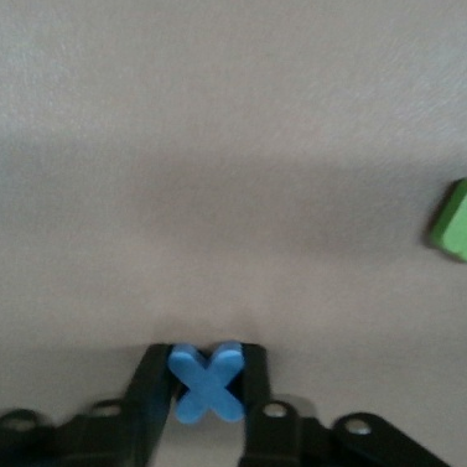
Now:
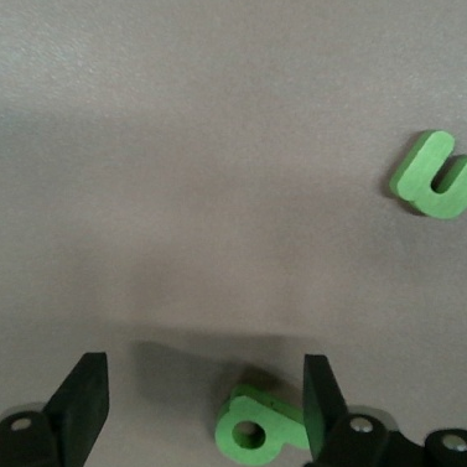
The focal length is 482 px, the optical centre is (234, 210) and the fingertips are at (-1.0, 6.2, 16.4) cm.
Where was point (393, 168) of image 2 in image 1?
[434, 219]
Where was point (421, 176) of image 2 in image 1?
[466, 227]
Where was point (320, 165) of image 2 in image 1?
[358, 220]
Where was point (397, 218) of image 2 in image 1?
[441, 268]
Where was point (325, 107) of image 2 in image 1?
[356, 157]
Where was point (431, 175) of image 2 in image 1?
out of view
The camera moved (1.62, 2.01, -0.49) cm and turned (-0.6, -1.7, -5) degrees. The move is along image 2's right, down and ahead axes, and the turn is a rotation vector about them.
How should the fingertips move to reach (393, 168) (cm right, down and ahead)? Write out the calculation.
Same point in image 1: (434, 219)
Lens distortion: small
Without the rotation = (434, 219) rotated by (0.6, 1.7, 5) degrees = (450, 232)
Disparity in y = 232 - 168 = 64 px
Pixels from centre = 232 - 210 = 22 px
Depth = (focal length · move down - pixels from centre · move ahead) / disparity = (482 · 2.01 - 22 · (-0.49)) / 64 = (968.82 - (-10.78)) / 64 = 979.6 / 64 = 15.3 cm
Right of the camera = (x - centre x) · depth / focal length = (393 - 234) · 15.3 / 482 = 5.0 cm
Down from the camera = (y - centre y) · depth / focal length = (168 - 210) · 15.3 / 482 = -1.3 cm
Offset = (right, down, depth) - fingertips = (5.0, -1.3, 15.3) - (-1.0, 6.2, 16.4) = (6.0, -7.5, -1.1) cm
Between the fingers? no
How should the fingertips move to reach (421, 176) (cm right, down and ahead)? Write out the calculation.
Same point in image 1: (466, 227)
Lens distortion: small
Without the rotation = (466, 227) rotated by (0.6, 1.7, 5) degrees = (482, 243)
Disparity in y = 243 - 176 = 67 px
Pixels from centre = 243 - 210 = 33 px
Depth = (focal length · move down - pixels from centre · move ahead) / disparity = (482 · 2.01 - 33 · (-0.49)) / 67 = (968.82 - (-16.17)) / 67 = 984.99 / 67 = 14.7 cm
Right of the camera = (x - centre x) · depth / focal length = (421 - 234) · 14.7 / 482 = 5.7 cm
Down from the camera = (y - centre y) · depth / focal length = (176 - 210) · 14.7 / 482 = -1.0 cm
Offset = (right, down, depth) - fingertips = (5.7, -1.0, 14.7) - (-1.0, 6.2, 16.4) = (6.7, -7.2, -1.7) cm
Between the fingers? no
